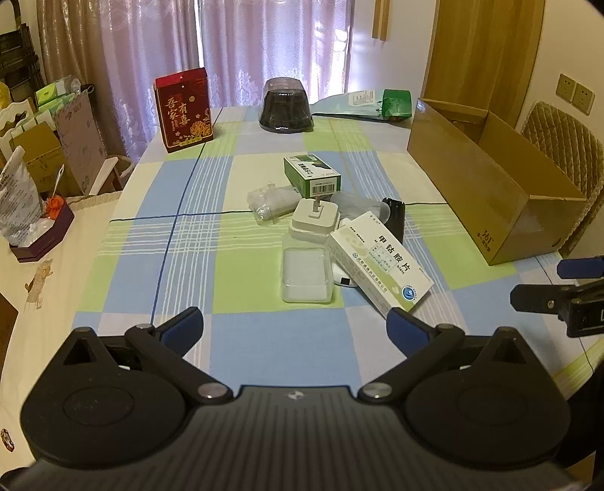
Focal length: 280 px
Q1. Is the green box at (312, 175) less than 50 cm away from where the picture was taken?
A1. Yes.

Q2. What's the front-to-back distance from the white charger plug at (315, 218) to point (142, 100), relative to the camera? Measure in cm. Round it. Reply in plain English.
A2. Along the optical axis, point (142, 100) is offset behind the white charger plug at (315, 218) by 93 cm.

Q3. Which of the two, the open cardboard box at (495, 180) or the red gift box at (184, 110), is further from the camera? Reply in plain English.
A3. Of the open cardboard box at (495, 180) and the red gift box at (184, 110), the one with the larger depth is the red gift box.

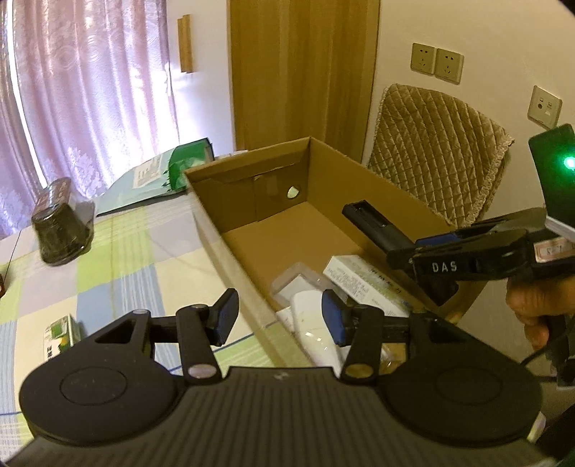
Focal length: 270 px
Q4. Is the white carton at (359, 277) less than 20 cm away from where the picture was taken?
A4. No.

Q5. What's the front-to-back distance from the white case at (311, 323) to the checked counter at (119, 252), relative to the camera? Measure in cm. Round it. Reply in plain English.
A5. Along the optical axis, the checked counter at (119, 252) is offset behind the white case at (311, 323) by 13 cm.

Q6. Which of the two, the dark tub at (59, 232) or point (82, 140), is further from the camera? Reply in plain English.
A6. Of the dark tub at (59, 232) and point (82, 140), the one with the larger depth is point (82, 140).

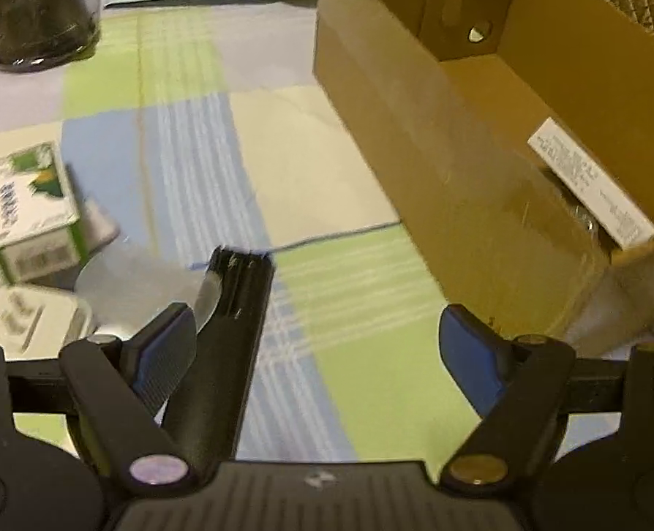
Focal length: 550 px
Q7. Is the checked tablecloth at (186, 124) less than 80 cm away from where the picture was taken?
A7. Yes.

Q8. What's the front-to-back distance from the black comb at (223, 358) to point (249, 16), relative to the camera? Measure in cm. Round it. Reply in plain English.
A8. Along the optical axis, point (249, 16) is offset behind the black comb at (223, 358) by 24 cm.

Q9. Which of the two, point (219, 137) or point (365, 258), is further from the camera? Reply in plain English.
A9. Of point (219, 137) and point (365, 258), the one with the larger depth is point (219, 137).

